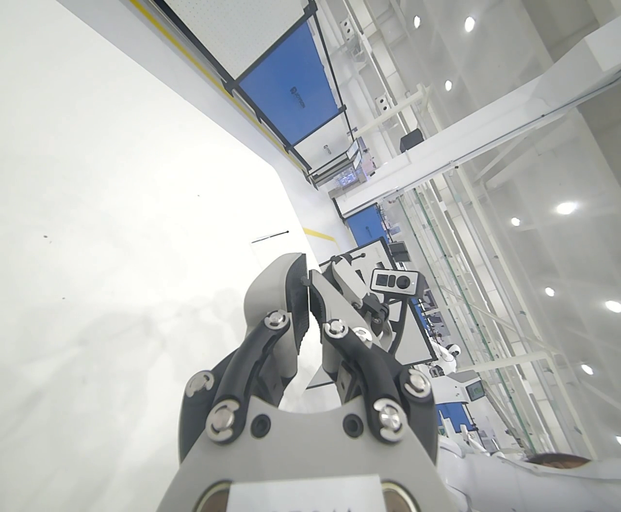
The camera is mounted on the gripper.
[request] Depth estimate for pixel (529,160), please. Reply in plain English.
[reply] The camera is 265 centimetres from pixel (529,160).
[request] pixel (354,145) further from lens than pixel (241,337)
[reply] Yes.
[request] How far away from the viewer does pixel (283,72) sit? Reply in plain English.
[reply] Pixel (283,72) sits about 200 centimetres away.
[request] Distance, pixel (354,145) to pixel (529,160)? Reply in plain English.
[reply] The distance is about 217 centimetres.
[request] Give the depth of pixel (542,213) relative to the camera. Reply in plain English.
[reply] Looks like 272 centimetres.
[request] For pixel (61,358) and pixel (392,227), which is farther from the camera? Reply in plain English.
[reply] Pixel (392,227) lies farther out.
